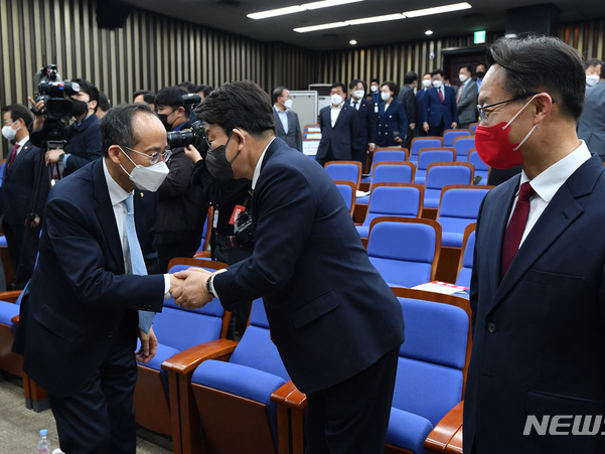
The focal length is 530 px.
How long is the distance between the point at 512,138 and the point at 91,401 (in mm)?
1387

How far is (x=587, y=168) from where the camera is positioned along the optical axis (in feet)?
3.32

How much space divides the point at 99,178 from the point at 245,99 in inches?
20.9

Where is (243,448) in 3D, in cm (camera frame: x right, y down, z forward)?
(-23, 87, 206)

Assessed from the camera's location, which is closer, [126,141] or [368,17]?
[126,141]

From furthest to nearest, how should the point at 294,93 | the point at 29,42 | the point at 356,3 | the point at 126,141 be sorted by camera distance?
1. the point at 294,93
2. the point at 356,3
3. the point at 29,42
4. the point at 126,141

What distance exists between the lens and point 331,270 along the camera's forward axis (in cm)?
140

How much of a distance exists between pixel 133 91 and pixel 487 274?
9.59 metres

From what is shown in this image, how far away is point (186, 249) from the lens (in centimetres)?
324

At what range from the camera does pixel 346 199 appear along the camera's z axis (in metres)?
4.31

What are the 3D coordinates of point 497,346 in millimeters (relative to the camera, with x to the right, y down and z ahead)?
(394, 241, 1053)

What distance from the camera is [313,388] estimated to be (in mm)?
1385

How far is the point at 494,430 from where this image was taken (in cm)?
107

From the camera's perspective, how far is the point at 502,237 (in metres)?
1.13

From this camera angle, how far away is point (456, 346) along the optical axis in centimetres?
187

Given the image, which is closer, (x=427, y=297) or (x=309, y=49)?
(x=427, y=297)

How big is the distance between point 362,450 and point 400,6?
32.0ft

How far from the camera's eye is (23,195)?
3945 millimetres

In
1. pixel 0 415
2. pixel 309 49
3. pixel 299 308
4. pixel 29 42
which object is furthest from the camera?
pixel 309 49

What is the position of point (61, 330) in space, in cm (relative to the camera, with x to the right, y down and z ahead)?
(-71, 31, 156)

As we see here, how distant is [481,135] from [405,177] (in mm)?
3898

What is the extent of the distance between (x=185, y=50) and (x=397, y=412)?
10.2 meters

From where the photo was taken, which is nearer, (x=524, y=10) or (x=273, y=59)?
(x=524, y=10)
